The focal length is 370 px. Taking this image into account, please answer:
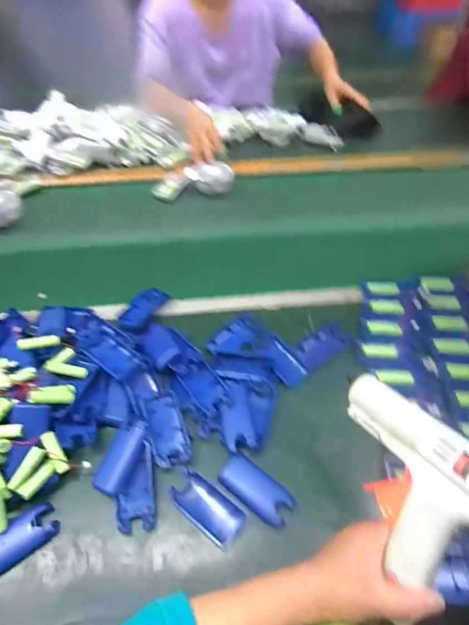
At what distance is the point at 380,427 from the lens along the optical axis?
372 millimetres

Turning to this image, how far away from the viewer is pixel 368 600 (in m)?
0.307

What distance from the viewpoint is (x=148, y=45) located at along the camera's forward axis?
103.4 cm

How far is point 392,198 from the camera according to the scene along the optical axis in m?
0.837

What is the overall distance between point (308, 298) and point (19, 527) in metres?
0.506

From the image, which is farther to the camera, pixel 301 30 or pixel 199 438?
pixel 301 30

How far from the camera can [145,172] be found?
3.240 feet

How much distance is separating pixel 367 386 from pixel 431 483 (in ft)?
0.340

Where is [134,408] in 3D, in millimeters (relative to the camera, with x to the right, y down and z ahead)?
(-137, 131, 508)

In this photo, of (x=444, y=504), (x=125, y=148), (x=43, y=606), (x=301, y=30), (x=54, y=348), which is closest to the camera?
(x=444, y=504)

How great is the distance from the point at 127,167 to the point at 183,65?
36.9 cm

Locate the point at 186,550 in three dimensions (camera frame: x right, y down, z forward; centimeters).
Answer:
(-5.5, 27.4, 42.9)

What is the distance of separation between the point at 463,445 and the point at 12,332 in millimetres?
589

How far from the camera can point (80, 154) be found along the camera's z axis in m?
0.938

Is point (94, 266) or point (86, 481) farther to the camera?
point (94, 266)

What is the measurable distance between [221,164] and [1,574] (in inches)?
33.52

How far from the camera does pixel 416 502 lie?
1.095 feet

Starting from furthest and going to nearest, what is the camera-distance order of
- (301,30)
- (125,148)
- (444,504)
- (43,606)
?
1. (301,30)
2. (125,148)
3. (43,606)
4. (444,504)

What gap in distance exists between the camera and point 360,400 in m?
0.393

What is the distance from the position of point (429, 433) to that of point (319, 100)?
43.33 inches

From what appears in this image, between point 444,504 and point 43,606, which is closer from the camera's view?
point 444,504

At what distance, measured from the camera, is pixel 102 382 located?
523 millimetres

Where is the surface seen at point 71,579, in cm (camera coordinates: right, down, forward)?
(-18.0, 29.4, 41.0)
